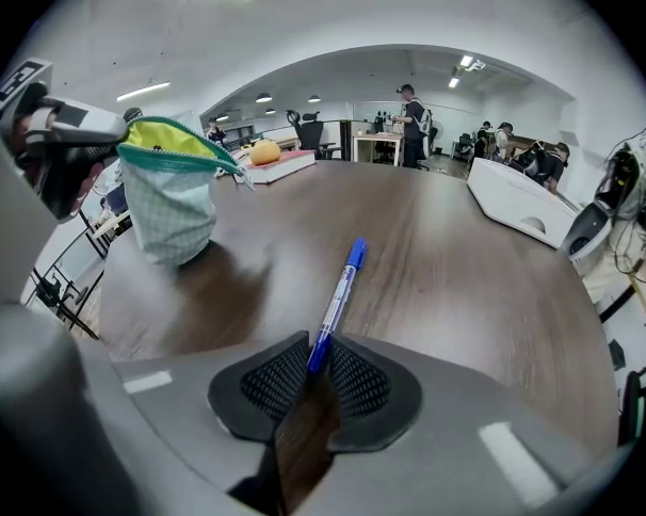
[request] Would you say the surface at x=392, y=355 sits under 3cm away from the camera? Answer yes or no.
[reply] No
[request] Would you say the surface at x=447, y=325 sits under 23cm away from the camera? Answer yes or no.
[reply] Yes
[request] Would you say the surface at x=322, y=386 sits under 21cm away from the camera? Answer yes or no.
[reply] Yes
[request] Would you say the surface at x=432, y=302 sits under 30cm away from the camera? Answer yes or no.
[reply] Yes
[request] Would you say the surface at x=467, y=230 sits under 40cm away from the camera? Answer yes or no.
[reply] Yes
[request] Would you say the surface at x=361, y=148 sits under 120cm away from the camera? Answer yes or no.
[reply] No
